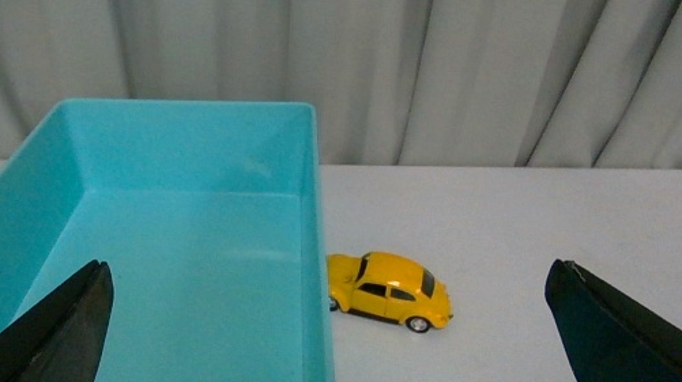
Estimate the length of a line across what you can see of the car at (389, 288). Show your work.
Actual size ≈ 4.8 cm
Edge pixels: (381, 318), (398, 256)
Size in the image = sqrt((398 - 381)^2 + (318 - 256)^2) = 64 px
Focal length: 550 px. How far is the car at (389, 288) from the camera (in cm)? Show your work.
Distance = focal length * actual size / size in the image = 550 * 4.8 / 64 = 41.2 cm
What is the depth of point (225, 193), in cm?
55.0
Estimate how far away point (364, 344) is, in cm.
40.1
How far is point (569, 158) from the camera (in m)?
0.60
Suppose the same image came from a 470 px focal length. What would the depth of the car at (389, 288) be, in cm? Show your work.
Distance = focal length * actual size / size in the image = 470 * 4.8 / 64 = 35.2 cm
